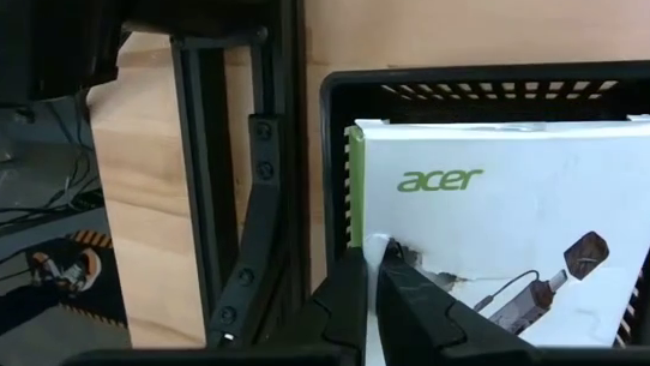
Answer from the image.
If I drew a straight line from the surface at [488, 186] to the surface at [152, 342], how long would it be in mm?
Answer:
332
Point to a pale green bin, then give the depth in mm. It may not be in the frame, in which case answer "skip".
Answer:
skip
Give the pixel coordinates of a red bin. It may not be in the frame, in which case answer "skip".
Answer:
skip
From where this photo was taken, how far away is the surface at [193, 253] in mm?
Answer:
287
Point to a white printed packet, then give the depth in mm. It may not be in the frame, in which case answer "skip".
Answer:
[524, 208], 102 mm
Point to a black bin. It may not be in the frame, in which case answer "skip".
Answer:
[500, 82]
